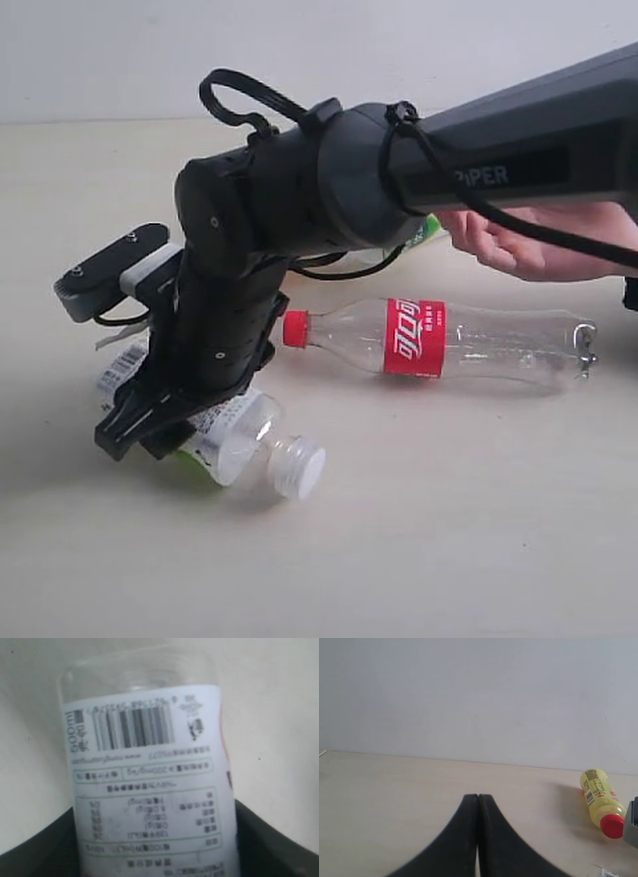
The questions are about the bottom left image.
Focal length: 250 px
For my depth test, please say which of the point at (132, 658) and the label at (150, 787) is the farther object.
The point at (132, 658).

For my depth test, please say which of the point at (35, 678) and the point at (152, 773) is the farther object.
The point at (35, 678).

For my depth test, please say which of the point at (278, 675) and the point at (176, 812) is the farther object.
The point at (278, 675).

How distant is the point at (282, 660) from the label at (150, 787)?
Roughly 4.4 inches.

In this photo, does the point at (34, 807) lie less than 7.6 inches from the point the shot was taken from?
Yes.

